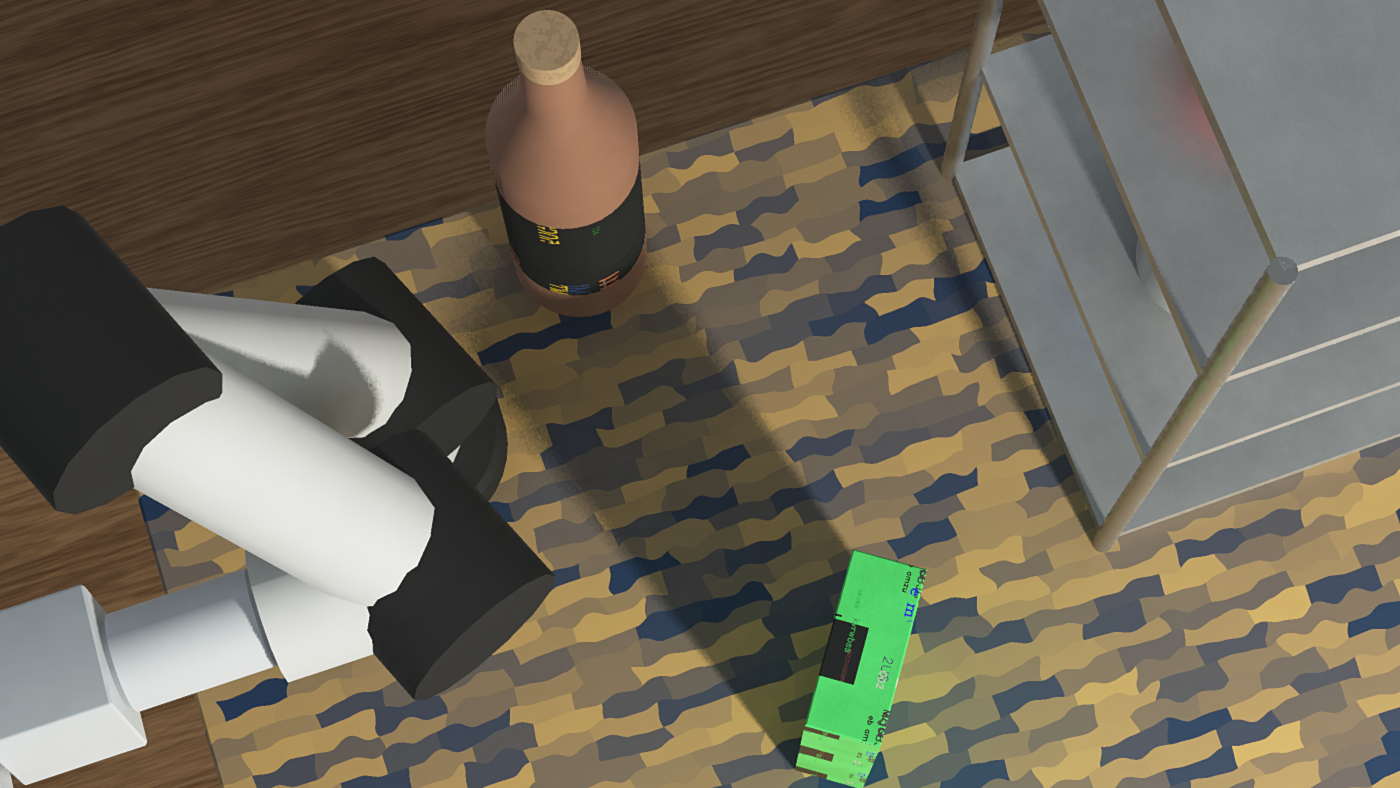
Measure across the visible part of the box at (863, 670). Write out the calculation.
Real span ≈ 3.6 cm
Edge pixels: (823, 659), (897, 679)
Span in pixels = √((897 - 823)² + (679 - 659)²) = 77 px
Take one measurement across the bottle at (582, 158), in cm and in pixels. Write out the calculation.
Real span ≈ 7.4 cm
Edge pixels: (494, 179), (638, 146)
Span in pixels = √((638 - 494)² + (179 - 146)²) = 148 px
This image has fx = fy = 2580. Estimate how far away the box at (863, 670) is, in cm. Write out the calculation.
Depth = focal length · real span / span in pixels = 2580 · 3.6 / 77 = 120.6 cm
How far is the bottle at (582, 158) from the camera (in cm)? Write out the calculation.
Depth = focal length · real span / span in pixels = 2580 · 7.4 / 148 = 129.0 cm
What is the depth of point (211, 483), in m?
1.027
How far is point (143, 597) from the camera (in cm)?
213.9
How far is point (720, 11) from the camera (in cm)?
227.7
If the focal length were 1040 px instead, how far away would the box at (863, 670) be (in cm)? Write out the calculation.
Depth = focal length · real span / span in pixels = 1040 · 3.6 / 77 = 48.6 cm
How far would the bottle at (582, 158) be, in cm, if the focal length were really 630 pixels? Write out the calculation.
Depth = focal length · real span / span in pixels = 630 · 7.4 / 148 = 31.5 cm
